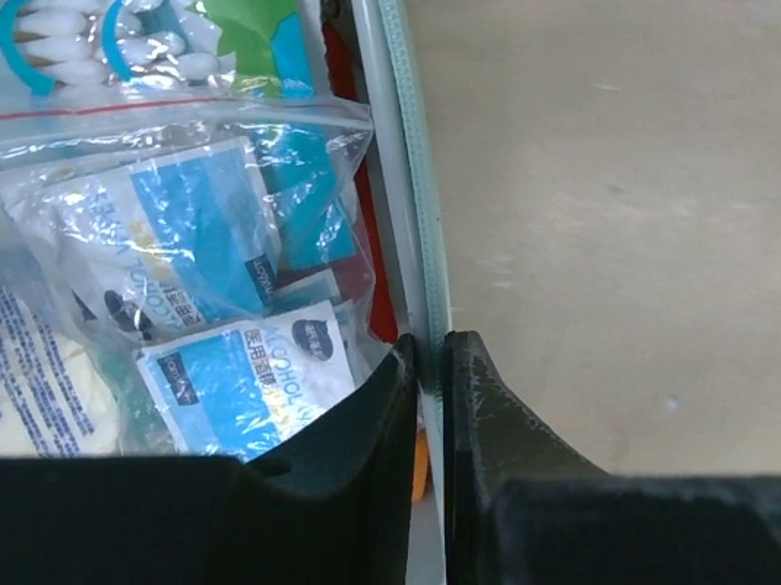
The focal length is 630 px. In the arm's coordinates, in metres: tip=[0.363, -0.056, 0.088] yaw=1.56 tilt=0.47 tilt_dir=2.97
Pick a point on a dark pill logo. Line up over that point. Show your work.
Dark pill logo: pixel (310, 332)
Going straight down, the gripper lands at: (435, 234)
Error right in the image ≈ -0.030 m
Error up in the image ≈ 0.006 m (measured in the arm's xy plane; from this camera angle, the point appears below the landing spot)
Image right, in the arm's axes = (cos(yaw), sin(yaw)) = (cos(1.56), sin(1.56)) = (0.011, 1.000)
Image up, in the arm's axes = (-sin(yaw), cos(yaw)) = (-1.000, 0.011)
Move = error right × image right + error up × image up = -0.030 × (0.011, 1.000) + 0.006 × (-1.000, 0.011) = (-0.006, -0.030) m
New position = tip + move = (0.363, -0.056) + (-0.006, -0.030) = (0.357, -0.086) m
Length of the move = √((-0.006)² + (-0.030)²) = 0.031 m
Lined up before the move (within 0.02 m)? 0.031 ≥ 0.02, so no
